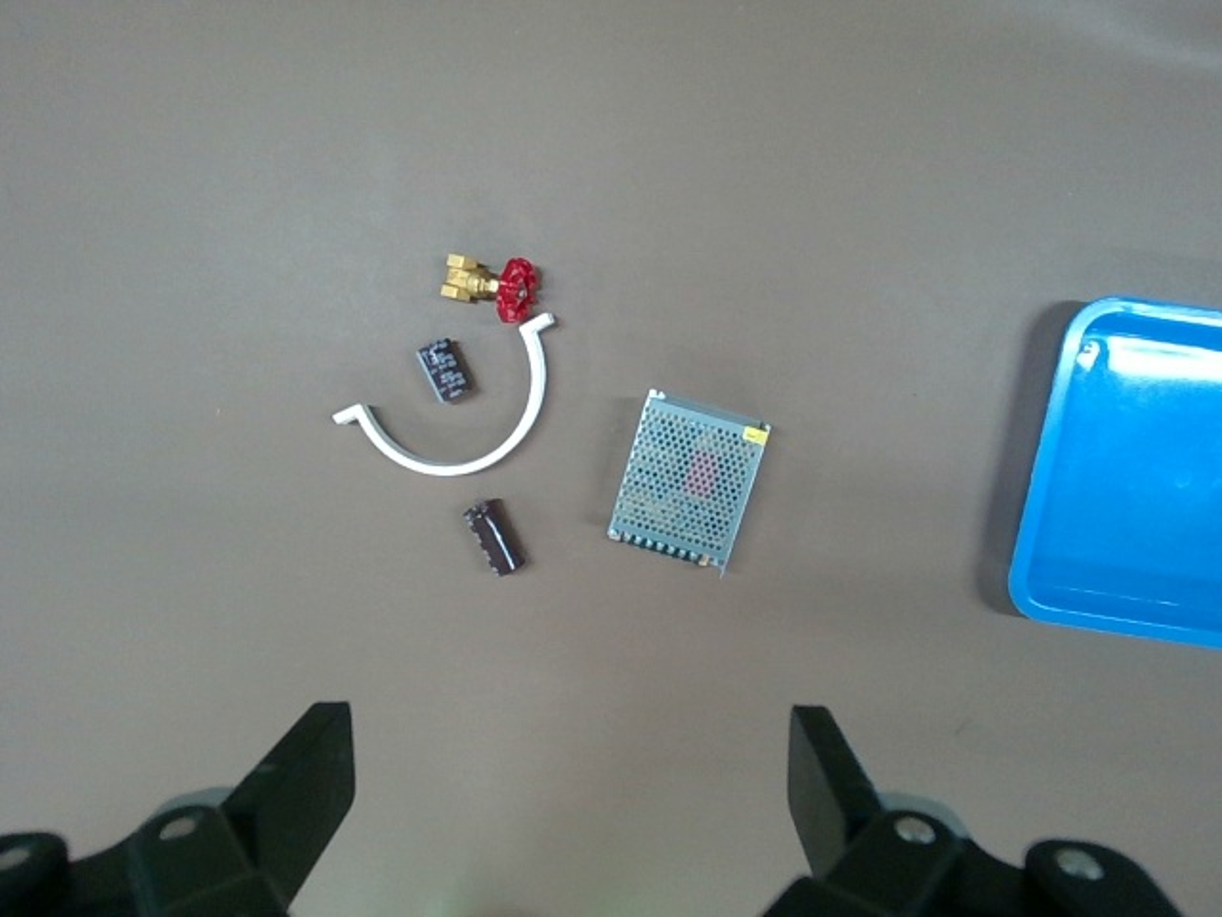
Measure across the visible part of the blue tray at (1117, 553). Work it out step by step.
Actual size ≈ 26.0 cm
Edges: (1112, 630), (1159, 305)
Apparent size = √((1159 − 1112)² + (630 − 305)²) = 328 px
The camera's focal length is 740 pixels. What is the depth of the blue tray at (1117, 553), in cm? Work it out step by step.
Depth = focal length × actual size / apparent size = 740 × 26.0 / 328 = 58.7 cm
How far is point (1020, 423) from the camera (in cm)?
61.0
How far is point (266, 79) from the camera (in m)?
0.60
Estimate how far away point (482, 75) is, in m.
0.59
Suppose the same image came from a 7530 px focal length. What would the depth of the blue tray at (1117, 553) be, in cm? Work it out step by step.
Depth = focal length × actual size / apparent size = 7530 × 26.0 / 328 = 596.9 cm
